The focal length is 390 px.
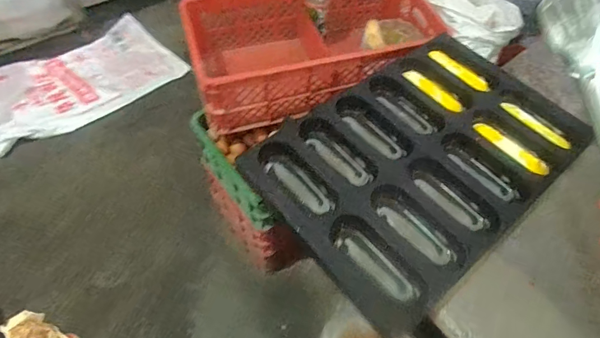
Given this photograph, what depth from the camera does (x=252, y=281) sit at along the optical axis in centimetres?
137.7

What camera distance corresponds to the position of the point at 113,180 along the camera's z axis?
1604 mm

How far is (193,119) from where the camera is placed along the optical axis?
104.7cm

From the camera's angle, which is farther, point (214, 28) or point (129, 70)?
point (129, 70)

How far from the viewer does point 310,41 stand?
46.22 inches

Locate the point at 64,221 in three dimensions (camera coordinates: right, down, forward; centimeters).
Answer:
(-88.1, 19.7, 149.9)

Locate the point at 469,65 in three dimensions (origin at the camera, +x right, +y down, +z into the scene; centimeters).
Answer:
(38.8, -23.5, 86.2)

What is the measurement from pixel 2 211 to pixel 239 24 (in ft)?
3.81

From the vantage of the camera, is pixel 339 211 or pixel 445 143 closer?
pixel 339 211

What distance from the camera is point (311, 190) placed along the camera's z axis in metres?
0.72

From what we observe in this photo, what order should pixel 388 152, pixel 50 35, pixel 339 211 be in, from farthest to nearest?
pixel 50 35 > pixel 388 152 > pixel 339 211

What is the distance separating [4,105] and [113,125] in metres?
0.46

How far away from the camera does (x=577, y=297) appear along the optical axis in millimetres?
606

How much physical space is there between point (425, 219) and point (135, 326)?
1061mm

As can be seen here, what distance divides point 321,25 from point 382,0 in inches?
9.47

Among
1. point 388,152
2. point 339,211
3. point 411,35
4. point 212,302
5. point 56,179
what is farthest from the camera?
point 56,179

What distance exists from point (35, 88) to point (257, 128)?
1.36 meters

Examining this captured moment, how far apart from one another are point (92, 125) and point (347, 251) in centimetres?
153.0

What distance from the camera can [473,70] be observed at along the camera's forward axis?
0.85m

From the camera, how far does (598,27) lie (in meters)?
0.33

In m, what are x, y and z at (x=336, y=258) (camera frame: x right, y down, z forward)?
(0.063, 0.150, 0.645)

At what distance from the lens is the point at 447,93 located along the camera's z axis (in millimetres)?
834

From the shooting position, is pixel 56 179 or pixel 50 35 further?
pixel 50 35
